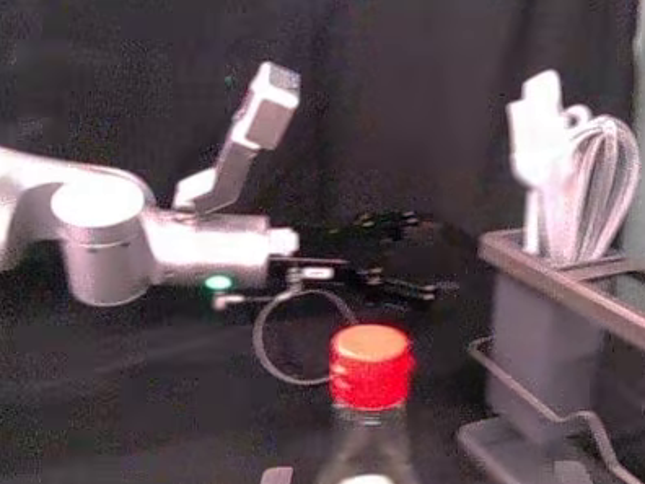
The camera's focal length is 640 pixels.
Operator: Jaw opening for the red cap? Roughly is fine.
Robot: 3 cm
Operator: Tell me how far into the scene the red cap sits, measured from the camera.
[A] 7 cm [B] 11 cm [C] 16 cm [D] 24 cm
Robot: D
